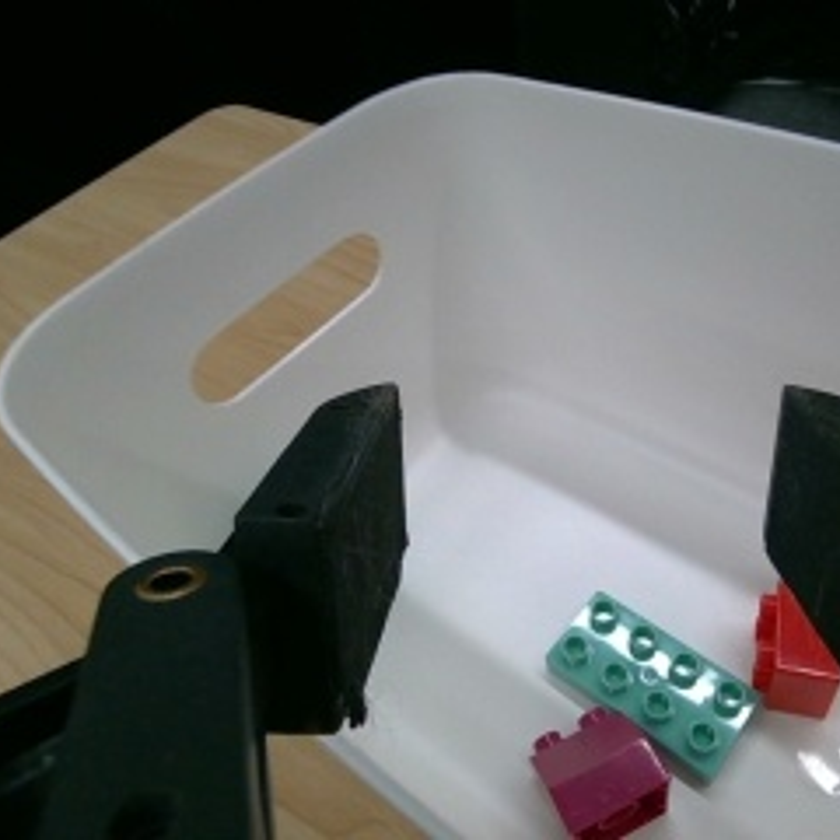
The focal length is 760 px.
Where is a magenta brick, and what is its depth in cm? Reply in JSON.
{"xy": [600, 775], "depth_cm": 22.3}
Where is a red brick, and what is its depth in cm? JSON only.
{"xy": [799, 659], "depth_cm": 22.7}
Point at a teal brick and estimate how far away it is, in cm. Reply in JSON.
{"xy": [652, 680], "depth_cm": 24.6}
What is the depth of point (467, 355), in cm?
32.8
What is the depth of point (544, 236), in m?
0.28
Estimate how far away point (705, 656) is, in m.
0.26
